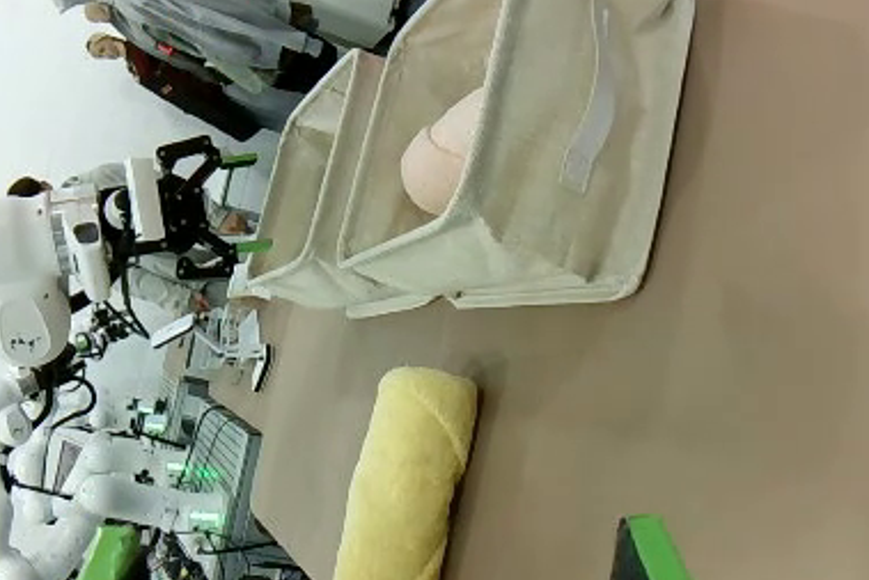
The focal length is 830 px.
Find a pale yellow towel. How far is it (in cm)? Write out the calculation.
Pixel: (404, 507)
Opposite edges: (349, 495), (450, 520)
Size in pixels = √((450 - 349)² + (520 - 495)²) = 104 px
Real size ≈ 8.0 cm
Depth = focal length × real size / size in pixels = 830 × 8.0 / 104 = 63.8 cm
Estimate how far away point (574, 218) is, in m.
0.473
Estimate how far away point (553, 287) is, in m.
0.522
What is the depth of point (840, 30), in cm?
36.7
